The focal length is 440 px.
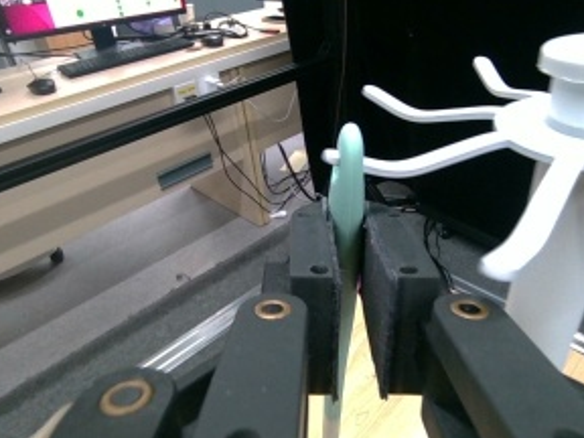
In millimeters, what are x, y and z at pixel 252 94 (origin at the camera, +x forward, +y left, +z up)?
(1183, 106, 337)

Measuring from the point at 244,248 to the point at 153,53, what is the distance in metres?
0.762

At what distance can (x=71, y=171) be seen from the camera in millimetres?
1257

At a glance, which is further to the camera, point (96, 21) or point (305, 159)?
point (305, 159)

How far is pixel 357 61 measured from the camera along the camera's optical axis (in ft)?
4.336

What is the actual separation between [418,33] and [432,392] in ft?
4.406

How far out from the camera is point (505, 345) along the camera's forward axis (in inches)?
2.40

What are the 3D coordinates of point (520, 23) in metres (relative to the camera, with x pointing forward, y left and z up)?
(1.023, -0.543, 0.466)

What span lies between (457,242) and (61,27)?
1559mm

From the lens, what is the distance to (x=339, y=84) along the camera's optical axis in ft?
4.357

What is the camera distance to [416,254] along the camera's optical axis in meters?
0.083

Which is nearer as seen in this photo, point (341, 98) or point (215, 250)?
point (341, 98)

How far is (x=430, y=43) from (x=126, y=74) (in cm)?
88.3

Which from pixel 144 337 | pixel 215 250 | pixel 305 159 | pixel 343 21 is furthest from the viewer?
pixel 305 159

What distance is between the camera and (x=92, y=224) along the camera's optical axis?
1359 millimetres

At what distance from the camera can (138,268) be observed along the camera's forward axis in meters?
1.677

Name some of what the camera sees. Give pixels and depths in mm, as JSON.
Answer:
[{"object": "long beige desk", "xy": [23, 114], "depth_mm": 1107}, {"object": "black keyboard", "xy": [124, 55], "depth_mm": 1396}]

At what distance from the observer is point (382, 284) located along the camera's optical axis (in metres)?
0.081
